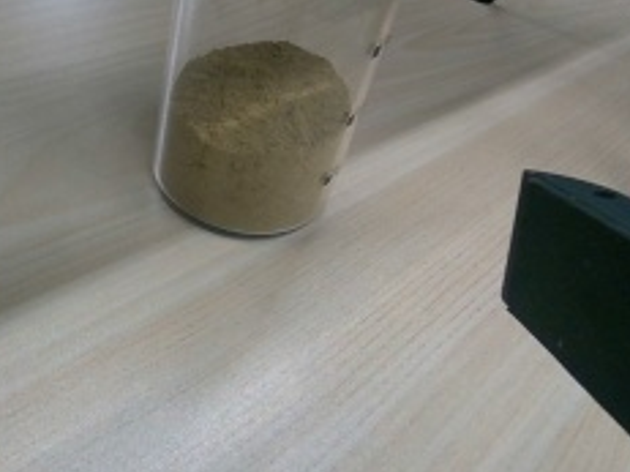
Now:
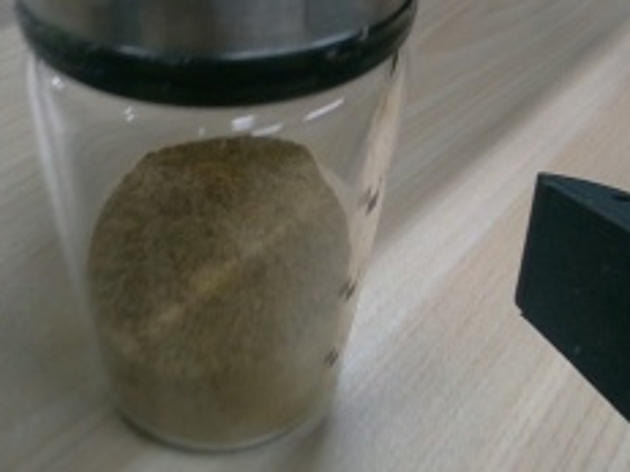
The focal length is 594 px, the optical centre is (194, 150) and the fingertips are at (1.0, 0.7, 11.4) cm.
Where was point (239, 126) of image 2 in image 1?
out of view
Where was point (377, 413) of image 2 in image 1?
[345, 237]
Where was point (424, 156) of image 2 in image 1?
[397, 110]
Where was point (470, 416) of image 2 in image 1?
[408, 248]
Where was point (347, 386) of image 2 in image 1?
[326, 220]
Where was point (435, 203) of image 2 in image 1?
[400, 136]
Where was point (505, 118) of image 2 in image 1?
[460, 99]
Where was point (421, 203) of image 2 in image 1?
[391, 135]
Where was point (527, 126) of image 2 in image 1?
[475, 106]
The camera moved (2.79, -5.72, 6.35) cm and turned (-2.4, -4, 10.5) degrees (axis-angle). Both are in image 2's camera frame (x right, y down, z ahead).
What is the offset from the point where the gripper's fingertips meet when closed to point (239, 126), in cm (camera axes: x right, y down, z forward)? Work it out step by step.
In image 1: out of view, so can't triangulate
Depth ≈ 9.7 cm
Right of the camera = (x - centre x) * depth / focal length = (239 - 194) * 9.7 / 594 = 0.7 cm
Down from the camera = (y - centre y) * depth / focal length = (126 - 150) * 9.7 / 594 = -0.4 cm
Offset = (right, down, depth) - fingertips = (0.7, -0.4, 9.7) - (1.0, 0.7, 11.4) = (-0.3, -1.1, -1.7) cm
Between the fingers? maybe
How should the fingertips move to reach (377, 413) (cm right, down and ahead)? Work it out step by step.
In image 1: (345, 237)
Lens distortion: small
With the camera's turn undone = (345, 237) rotated by (2.4, 4, -10.5) degrees = (400, 180)
Shift in y = 180 - 413 = -233 px
Pixels from centre = 180 - 150 = 30 px
Depth = (focal length * move down - pixels from centre * move ahead) / shift = (594 * (-5.72) - 30 * 6.35) / (-233) = (-3397.68 - 190.5) / (-233) = -3588.18 / (-233) = 15.4 cm
Right of the camera = (x - centre x) * depth / focal length = (377 - 194) * 15.4 / 594 = 4.7 cm
Down from the camera = (y - centre y) * depth / focal length = (413 - 150) * 15.4 / 594 = 6.8 cm
Offset = (right, down, depth) - fingertips = (4.7, 6.8, 15.4) - (1.0, 0.7, 11.4) = (3.7, 6.1, 4.0) cm
Between the fingers? no
